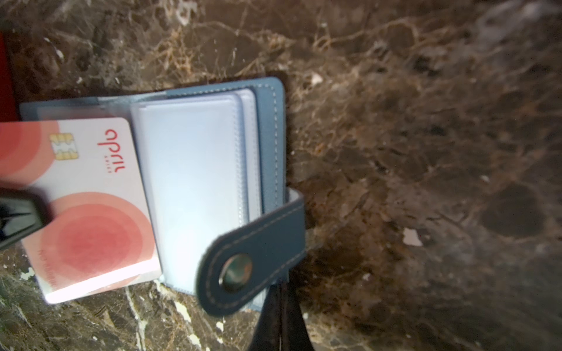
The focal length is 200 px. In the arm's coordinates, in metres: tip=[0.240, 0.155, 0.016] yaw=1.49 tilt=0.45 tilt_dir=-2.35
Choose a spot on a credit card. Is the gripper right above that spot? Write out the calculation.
Credit card: pixel (91, 213)
Going straight down, the gripper lands at: (281, 286)
Gap right in the picture ≈ -0.088 m
Gap up in the picture ≈ 0.036 m
Picture right, in the arm's axes = (cos(yaw), sin(yaw)) = (cos(1.49), sin(1.49)) = (0.081, 0.997)
Picture up, in the arm's axes = (-sin(yaw), cos(yaw)) = (-0.997, 0.081)
Move = gap right · picture right + gap up · picture up = -0.088 · (0.081, 0.997) + 0.036 · (-0.997, 0.081) = (-0.043, -0.085) m
Goal = tip + move = (0.240, 0.155) + (-0.043, -0.085) = (0.197, 0.070) m
Length of the move = √((-0.043)² + (-0.085)²) = 0.095 m
Lined up (within 0.02 m)? 0.095 ≥ 0.02, so no
